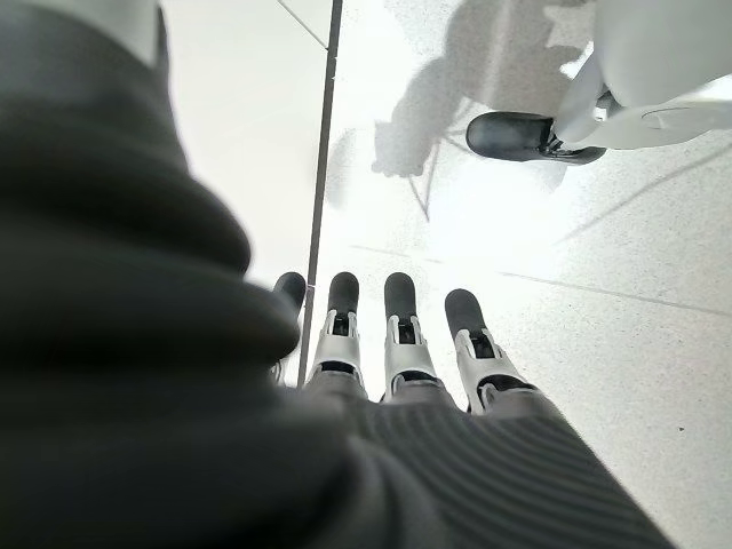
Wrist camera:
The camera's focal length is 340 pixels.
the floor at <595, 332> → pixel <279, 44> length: 23.8 inches
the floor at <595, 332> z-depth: 20.8 inches
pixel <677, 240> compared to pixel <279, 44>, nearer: Pixel <279, 44>
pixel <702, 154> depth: 17.3 inches
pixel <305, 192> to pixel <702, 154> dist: 21.4 inches
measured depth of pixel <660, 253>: 18.9 inches
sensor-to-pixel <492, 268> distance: 22.3 inches
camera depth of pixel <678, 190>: 18.1 inches
